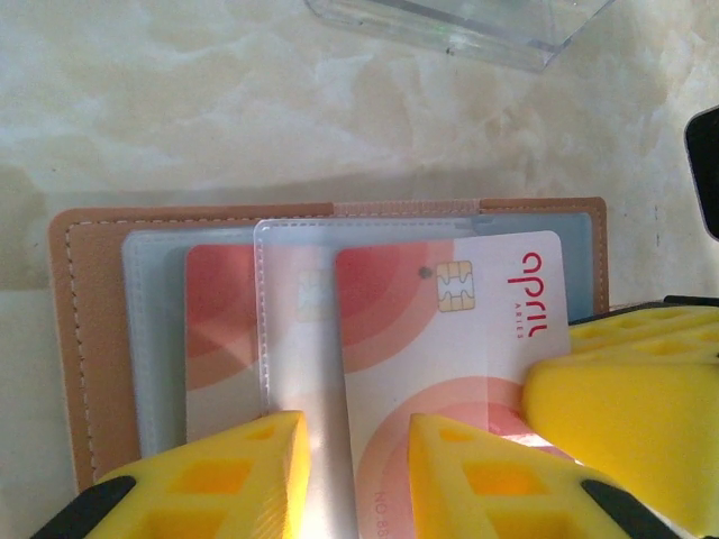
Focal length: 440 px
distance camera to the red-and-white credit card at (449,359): 0.101 m
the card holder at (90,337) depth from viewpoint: 0.084 m
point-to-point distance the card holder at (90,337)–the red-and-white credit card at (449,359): 0.075 m
